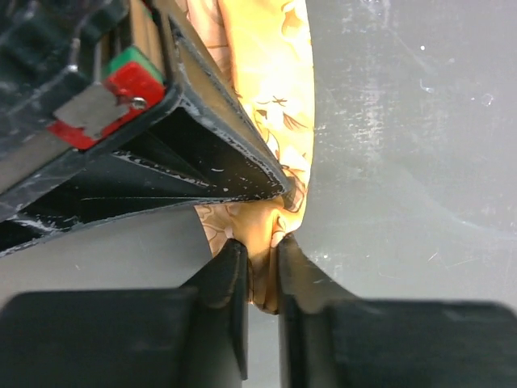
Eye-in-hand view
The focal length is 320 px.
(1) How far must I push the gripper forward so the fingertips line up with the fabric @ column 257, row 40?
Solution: 47 millimetres
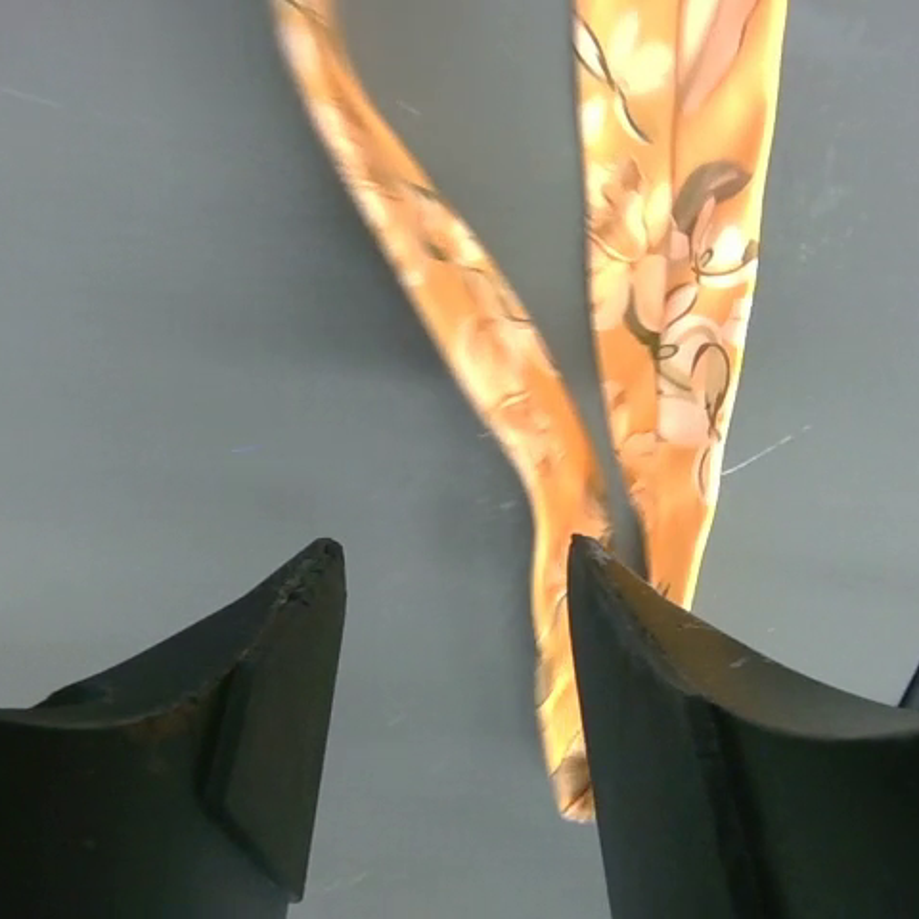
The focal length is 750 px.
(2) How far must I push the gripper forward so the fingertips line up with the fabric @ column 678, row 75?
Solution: 79 millimetres
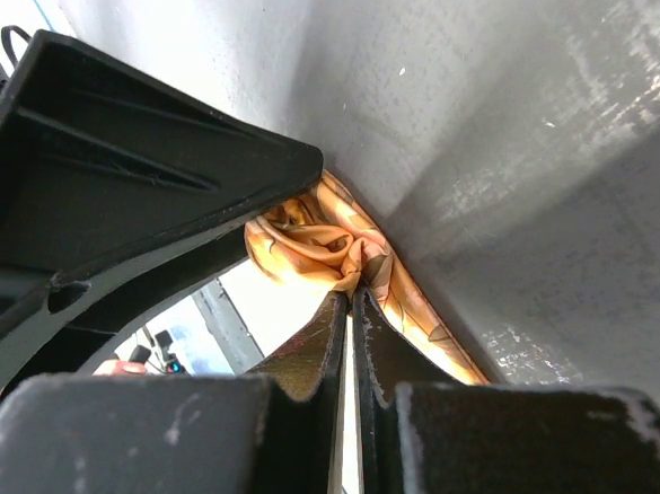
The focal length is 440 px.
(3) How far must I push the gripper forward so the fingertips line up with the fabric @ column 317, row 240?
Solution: 10 millimetres
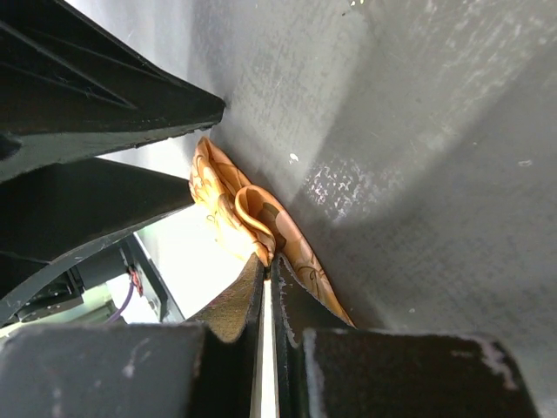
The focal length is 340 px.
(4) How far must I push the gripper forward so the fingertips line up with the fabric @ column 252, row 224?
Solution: 5 millimetres
